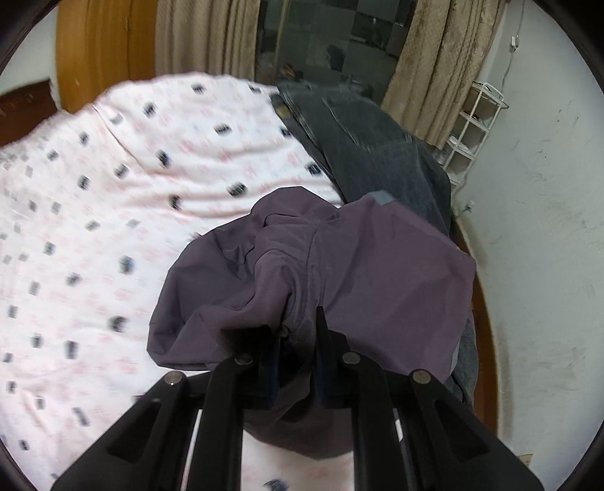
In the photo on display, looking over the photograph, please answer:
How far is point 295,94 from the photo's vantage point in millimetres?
418

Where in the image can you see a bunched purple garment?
[339,272]

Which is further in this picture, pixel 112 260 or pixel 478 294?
pixel 478 294

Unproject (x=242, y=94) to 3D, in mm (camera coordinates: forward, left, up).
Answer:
(410, 116, 343)

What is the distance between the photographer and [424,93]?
104.3 centimetres

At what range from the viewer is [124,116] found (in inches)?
13.20

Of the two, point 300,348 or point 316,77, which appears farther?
point 316,77

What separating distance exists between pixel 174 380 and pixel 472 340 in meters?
0.399

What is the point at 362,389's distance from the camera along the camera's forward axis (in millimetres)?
59

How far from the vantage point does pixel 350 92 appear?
43.5cm

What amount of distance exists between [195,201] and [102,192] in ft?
0.857

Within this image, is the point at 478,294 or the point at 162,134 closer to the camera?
the point at 162,134

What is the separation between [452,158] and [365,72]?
0.844 meters

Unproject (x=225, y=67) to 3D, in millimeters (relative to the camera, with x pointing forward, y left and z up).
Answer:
(1136, 477, 1241)

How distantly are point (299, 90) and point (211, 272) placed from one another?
0.446 m

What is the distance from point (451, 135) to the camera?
1157 millimetres

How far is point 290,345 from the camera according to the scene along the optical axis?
96 millimetres

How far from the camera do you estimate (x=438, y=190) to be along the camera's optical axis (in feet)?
1.190

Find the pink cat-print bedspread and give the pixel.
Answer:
(94, 227)
